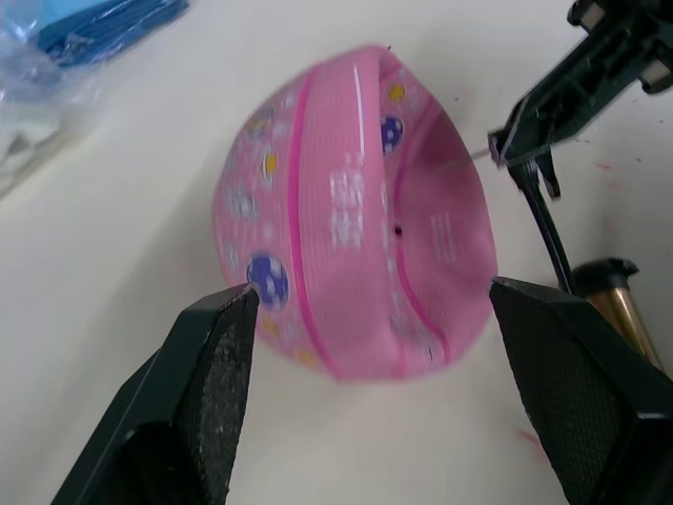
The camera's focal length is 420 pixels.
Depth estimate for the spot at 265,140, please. 17.6 centimeters
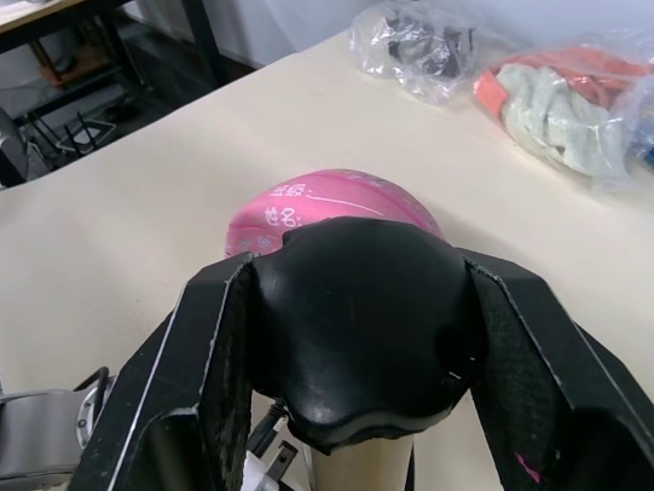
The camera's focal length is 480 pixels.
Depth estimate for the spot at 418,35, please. 65.6 centimeters
